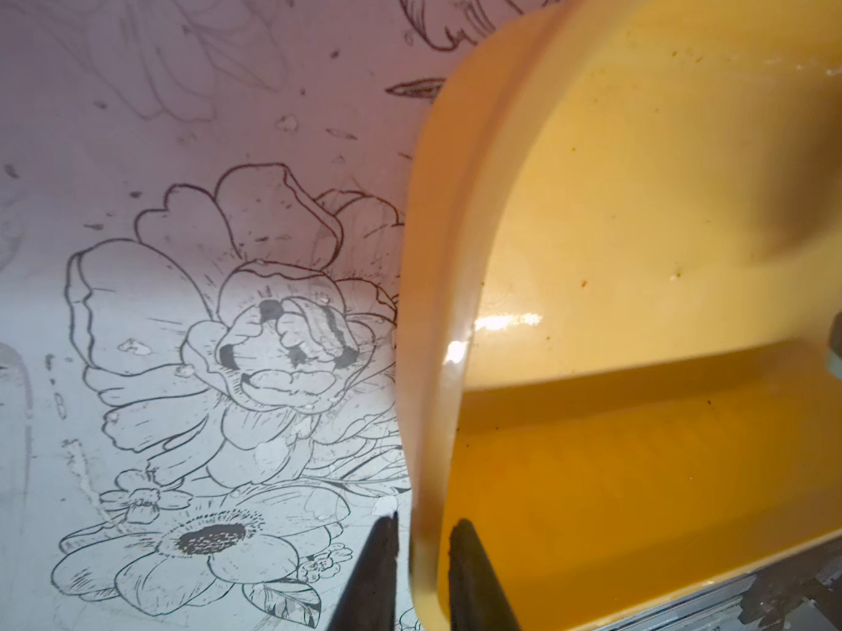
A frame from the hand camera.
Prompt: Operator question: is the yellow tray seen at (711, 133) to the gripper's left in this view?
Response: no

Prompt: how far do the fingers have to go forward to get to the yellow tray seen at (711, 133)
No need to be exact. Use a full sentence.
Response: Depth-wise, along the approach, the yellow tray seen at (711, 133) lies in front of the fingers by 8 cm.

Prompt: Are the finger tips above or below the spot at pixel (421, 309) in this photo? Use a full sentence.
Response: The finger tips appear below the spot at pixel (421, 309) in the photo.

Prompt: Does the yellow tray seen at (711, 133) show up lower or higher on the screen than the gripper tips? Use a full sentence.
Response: The yellow tray seen at (711, 133) is higher in the 2D image.

